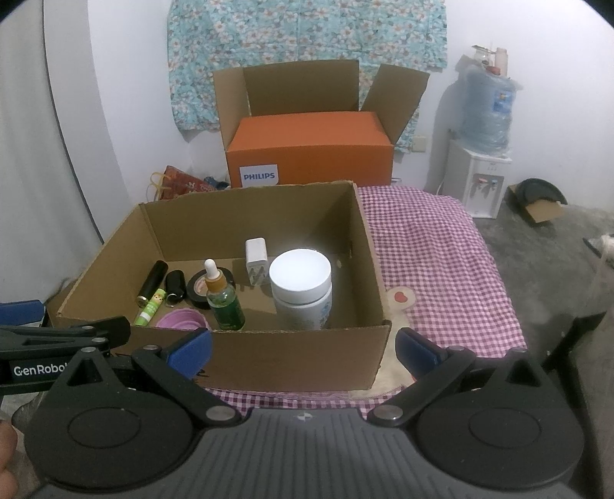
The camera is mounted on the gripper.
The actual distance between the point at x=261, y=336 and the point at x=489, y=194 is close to 144 cm.
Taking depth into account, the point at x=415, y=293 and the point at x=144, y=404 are 34 cm apart.
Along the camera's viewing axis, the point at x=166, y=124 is 114 cm out.
